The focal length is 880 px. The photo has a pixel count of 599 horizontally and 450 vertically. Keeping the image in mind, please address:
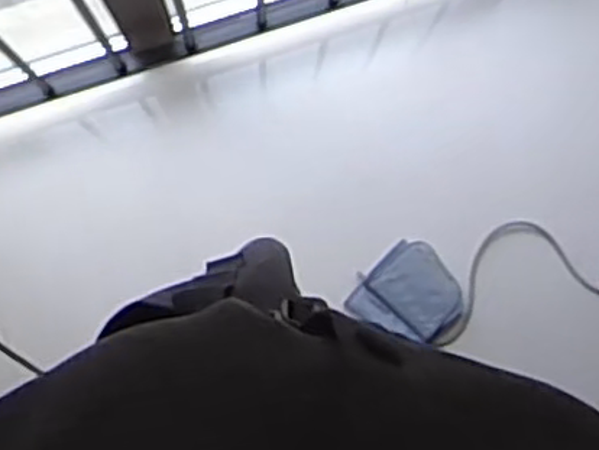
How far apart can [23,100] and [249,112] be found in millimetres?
522

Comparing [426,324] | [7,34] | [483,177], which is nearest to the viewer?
[7,34]

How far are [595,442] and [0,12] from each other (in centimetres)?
118.3

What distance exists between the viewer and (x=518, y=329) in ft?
5.129

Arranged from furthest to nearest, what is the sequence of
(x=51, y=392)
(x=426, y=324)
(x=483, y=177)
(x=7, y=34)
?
(x=483, y=177) → (x=426, y=324) → (x=7, y=34) → (x=51, y=392)

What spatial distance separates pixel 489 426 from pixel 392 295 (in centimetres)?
115.6

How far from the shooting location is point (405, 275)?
145.1cm

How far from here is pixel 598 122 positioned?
146.0cm

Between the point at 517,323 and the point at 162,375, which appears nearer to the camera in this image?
the point at 162,375

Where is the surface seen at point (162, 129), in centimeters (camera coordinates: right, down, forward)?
(-27.5, -19.3, 174.3)

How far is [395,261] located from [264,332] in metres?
1.157

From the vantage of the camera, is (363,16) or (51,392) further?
(363,16)

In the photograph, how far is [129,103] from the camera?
169.0 centimetres

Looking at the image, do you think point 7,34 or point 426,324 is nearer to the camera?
point 7,34

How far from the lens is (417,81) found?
69.07 inches

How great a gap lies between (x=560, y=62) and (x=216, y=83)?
0.645 m

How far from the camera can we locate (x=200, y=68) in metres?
1.712

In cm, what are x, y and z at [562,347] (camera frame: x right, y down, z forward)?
(43.9, 20.5, 152.0)

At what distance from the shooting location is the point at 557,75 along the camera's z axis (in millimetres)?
1567

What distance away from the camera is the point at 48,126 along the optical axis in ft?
5.296

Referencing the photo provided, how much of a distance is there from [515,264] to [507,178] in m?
0.151

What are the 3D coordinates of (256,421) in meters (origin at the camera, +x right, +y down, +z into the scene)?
(-0.013, 0.058, 0.262)

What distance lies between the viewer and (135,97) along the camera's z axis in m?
1.693
